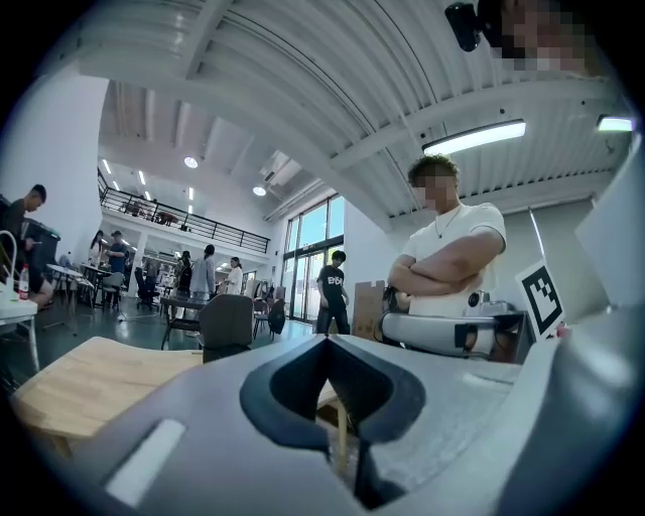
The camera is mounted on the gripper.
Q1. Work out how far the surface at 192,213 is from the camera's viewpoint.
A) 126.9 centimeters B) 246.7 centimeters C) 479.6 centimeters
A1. C

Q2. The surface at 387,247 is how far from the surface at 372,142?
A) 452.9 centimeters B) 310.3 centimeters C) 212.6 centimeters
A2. C

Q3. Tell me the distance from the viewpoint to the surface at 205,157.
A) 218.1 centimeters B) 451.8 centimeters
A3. B

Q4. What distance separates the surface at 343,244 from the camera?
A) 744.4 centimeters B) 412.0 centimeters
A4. B

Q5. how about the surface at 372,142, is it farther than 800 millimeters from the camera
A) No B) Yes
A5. B

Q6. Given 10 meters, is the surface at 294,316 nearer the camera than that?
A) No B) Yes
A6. B

